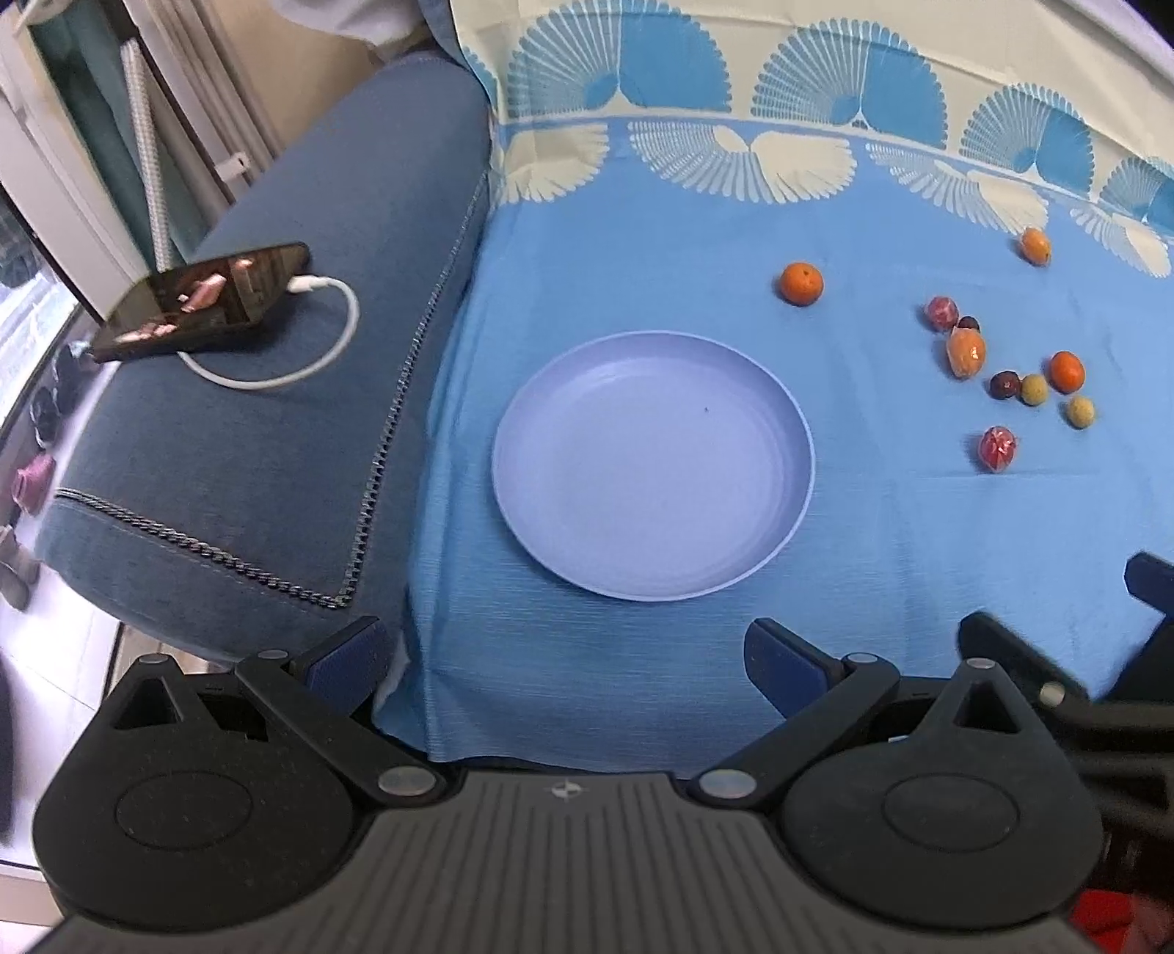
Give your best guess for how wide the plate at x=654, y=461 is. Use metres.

0.204 m

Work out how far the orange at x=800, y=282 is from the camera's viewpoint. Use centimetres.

41.0 cm

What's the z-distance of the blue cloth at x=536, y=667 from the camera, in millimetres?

300 mm

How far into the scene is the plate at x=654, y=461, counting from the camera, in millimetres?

357 mm

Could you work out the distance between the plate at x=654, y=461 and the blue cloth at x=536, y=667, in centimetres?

15.2 cm

